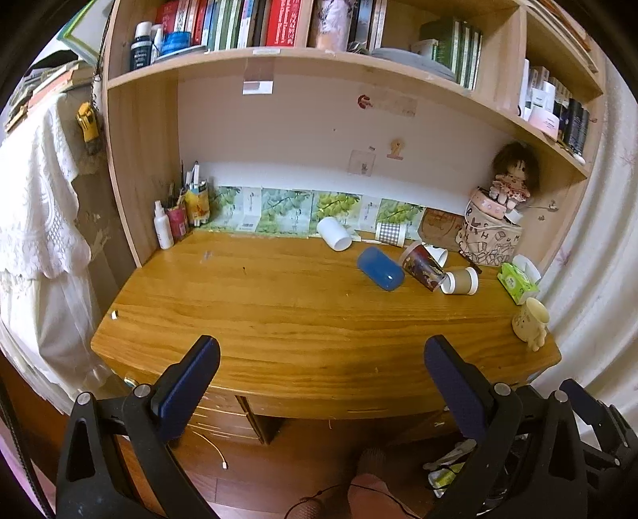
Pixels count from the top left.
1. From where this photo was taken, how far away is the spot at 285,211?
73.2 centimeters
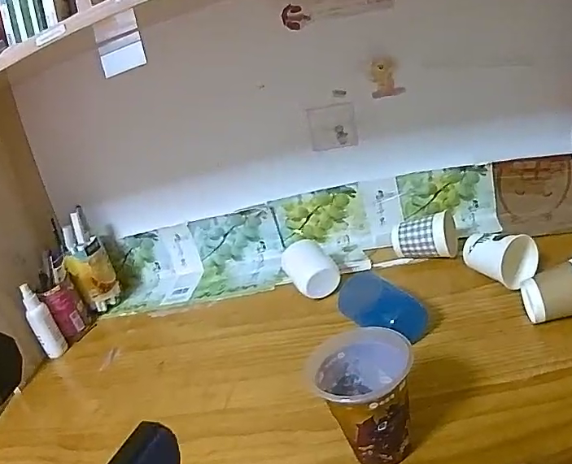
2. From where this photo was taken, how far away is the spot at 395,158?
75.9 centimeters
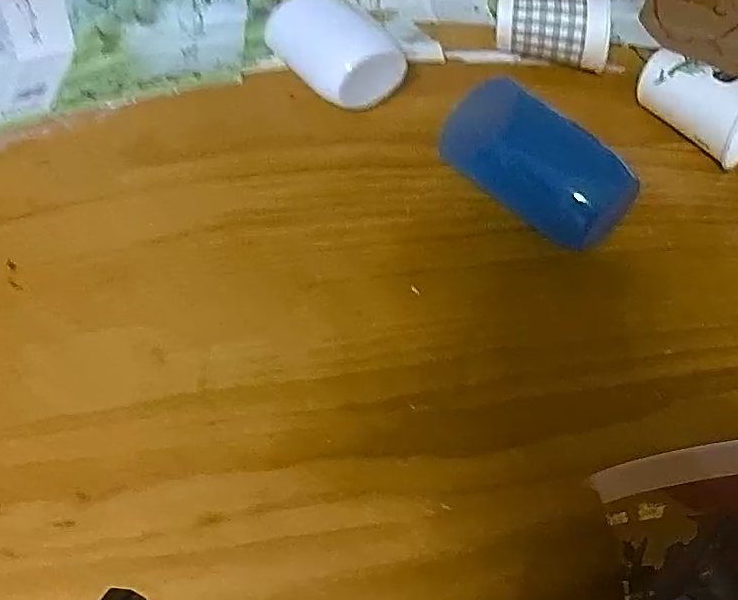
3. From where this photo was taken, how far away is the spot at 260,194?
35.6 centimeters
